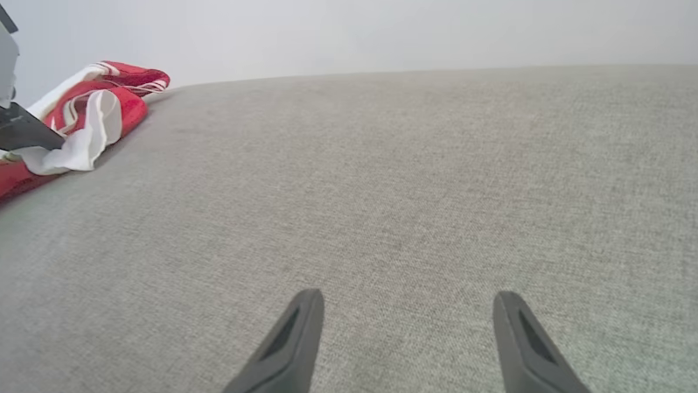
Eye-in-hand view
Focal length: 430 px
| depth of point (459, 279) | 15.3cm. |
| point (111, 233) or point (652, 153) in front | Point (652, 153). |
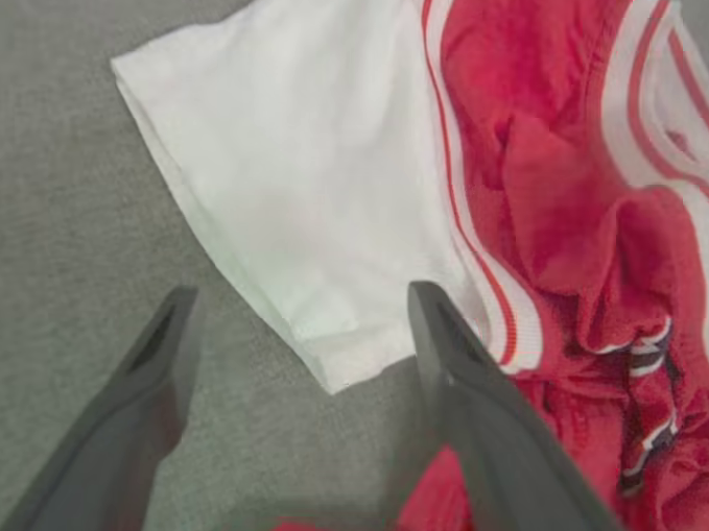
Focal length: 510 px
| depth of point (425, 462) | 19.0cm. |
| point (468, 185) or point (146, 246) in front | Point (146, 246). |
